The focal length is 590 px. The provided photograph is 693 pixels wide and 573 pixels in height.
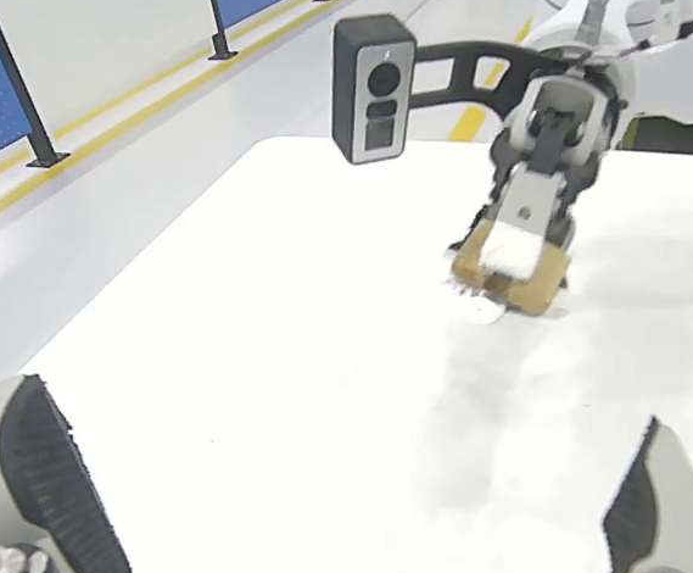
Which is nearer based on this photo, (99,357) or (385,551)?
(385,551)

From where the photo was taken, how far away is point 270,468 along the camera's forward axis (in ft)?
1.231

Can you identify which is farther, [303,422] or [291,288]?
[291,288]

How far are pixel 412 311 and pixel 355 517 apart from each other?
0.689 feet

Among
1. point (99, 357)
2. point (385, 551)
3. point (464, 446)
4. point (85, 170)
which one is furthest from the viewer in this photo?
point (85, 170)

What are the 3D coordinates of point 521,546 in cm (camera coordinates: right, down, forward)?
(10.0, 14.6, 30.7)

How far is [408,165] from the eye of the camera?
2.411 feet

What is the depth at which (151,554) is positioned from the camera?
329mm

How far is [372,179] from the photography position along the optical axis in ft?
2.337

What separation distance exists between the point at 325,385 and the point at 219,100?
2.809 m

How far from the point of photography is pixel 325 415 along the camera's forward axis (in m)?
0.411

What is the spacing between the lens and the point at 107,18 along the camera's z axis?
280.9 centimetres

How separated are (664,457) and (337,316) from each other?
1.334 feet

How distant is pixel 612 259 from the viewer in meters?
0.536

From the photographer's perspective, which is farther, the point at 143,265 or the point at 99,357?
the point at 143,265

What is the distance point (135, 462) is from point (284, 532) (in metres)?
0.127

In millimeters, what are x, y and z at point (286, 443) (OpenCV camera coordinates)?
(-42, 107, 393)

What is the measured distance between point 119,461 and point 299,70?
10.303 feet

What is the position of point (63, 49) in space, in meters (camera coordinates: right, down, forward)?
(-1.168, -0.971, 2.611)

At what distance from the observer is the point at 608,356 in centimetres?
43.1

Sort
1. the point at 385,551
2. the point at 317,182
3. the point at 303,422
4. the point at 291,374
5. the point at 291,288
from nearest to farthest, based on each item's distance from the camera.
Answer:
the point at 385,551
the point at 303,422
the point at 291,374
the point at 291,288
the point at 317,182

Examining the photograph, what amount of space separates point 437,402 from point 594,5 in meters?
0.251

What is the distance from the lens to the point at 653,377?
1.340 ft
